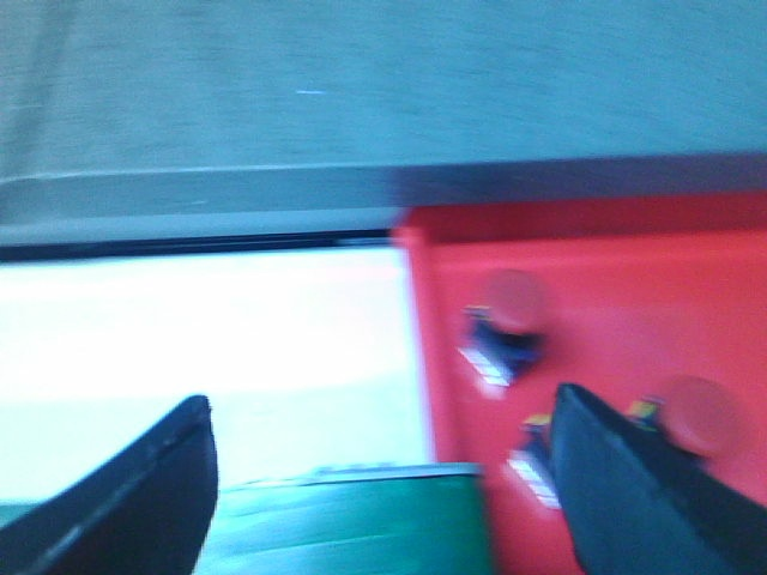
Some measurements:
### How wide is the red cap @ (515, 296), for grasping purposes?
1.3 inches

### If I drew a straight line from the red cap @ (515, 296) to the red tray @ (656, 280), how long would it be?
5.7 inches

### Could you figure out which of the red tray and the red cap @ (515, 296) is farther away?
the red tray

